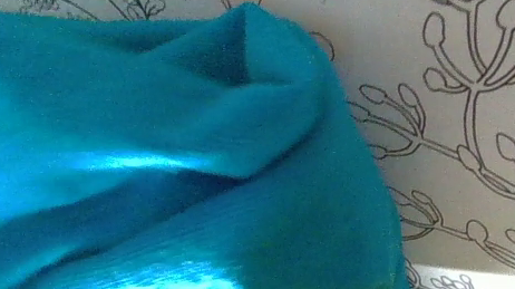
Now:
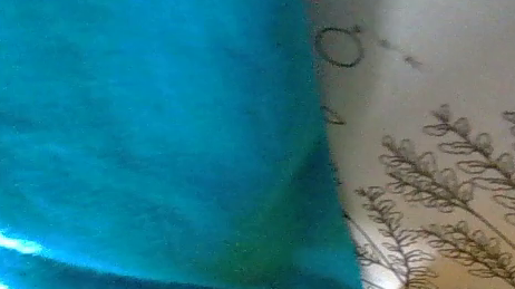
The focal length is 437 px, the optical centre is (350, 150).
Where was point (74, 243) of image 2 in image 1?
out of view
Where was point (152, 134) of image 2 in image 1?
out of view
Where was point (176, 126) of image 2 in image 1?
out of view
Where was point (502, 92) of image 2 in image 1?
out of view
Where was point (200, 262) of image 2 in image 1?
out of view
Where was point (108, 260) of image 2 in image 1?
out of view
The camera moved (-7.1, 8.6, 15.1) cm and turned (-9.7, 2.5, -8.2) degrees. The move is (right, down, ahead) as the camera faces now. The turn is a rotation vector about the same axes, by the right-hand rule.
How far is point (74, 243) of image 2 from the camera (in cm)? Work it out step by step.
Match in image 1: out of view, so can't triangulate
Depth by eye: about 8.0 cm
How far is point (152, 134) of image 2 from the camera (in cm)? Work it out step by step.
Match in image 1: out of view, so can't triangulate
Depth by eye: about 6.7 cm
